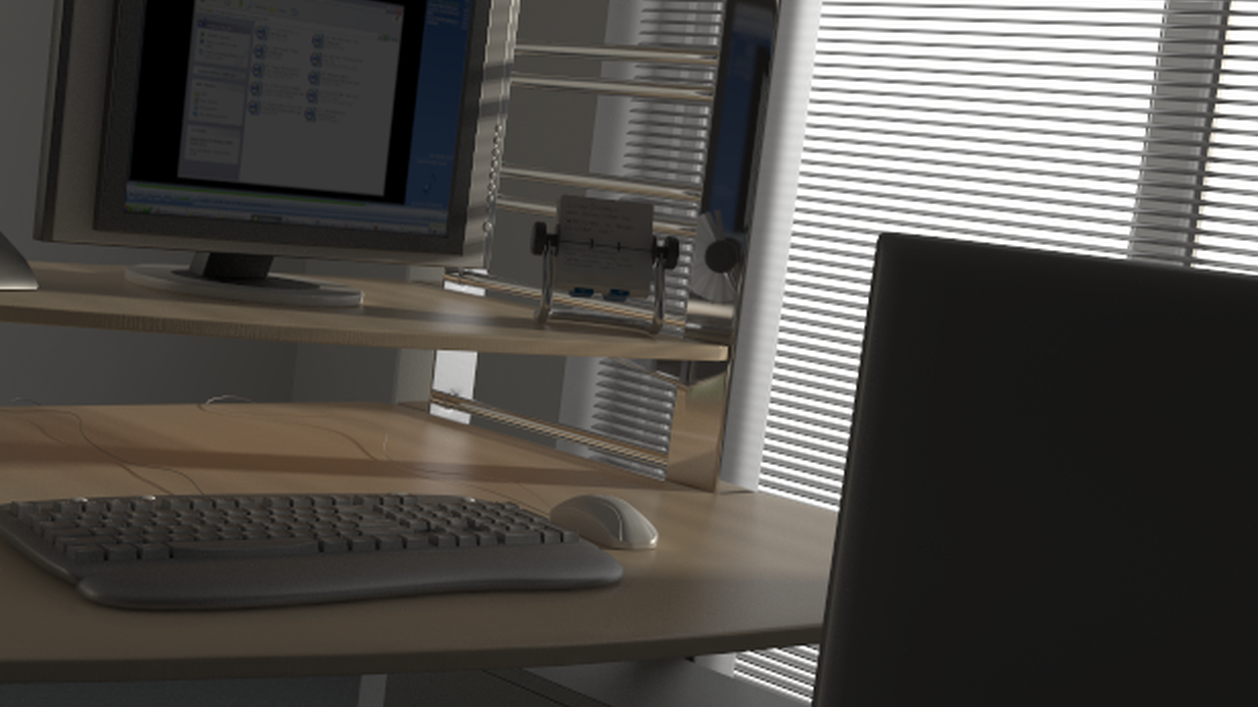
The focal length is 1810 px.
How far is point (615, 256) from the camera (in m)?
1.863
